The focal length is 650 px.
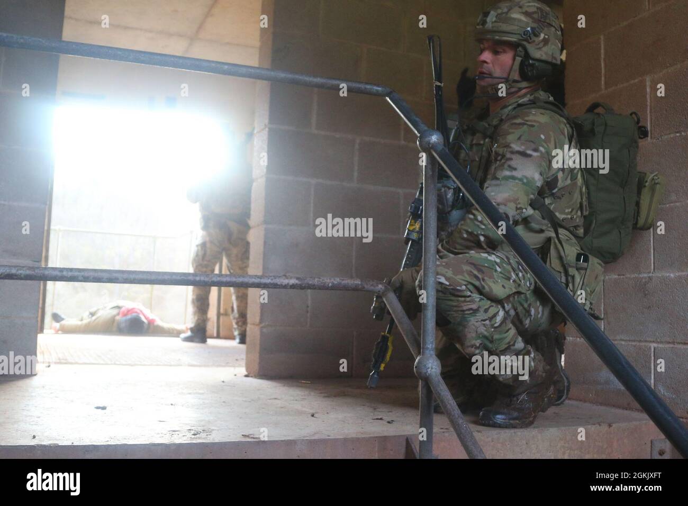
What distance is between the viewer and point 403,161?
3529mm

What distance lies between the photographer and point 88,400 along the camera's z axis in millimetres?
2242

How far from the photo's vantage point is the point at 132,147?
11.5 metres

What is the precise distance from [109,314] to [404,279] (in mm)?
5662

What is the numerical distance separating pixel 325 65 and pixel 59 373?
1997mm

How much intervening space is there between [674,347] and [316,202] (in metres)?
1.75

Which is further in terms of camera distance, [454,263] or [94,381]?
[94,381]

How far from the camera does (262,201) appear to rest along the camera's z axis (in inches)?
128

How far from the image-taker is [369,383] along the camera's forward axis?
163cm

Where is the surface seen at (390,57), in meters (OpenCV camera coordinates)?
(0.25, -1.06, 3.54)

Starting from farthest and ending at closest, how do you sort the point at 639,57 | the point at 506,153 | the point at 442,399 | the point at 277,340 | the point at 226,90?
the point at 226,90
the point at 277,340
the point at 639,57
the point at 506,153
the point at 442,399

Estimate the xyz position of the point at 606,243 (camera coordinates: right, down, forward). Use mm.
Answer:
(906, -32, 2258)

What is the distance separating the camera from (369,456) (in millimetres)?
1721

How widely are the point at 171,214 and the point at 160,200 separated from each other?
348 mm

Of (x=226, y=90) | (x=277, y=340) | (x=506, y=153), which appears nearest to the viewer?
(x=506, y=153)

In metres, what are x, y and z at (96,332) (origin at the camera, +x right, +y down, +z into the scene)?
(-2.59, 0.83, 6.84)

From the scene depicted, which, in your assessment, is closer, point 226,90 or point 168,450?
point 168,450

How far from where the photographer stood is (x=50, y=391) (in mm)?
2434

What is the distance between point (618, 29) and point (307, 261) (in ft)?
5.68

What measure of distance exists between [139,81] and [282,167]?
464 cm

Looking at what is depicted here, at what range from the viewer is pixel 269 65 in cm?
326

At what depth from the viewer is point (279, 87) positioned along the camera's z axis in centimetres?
329

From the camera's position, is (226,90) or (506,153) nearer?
(506,153)
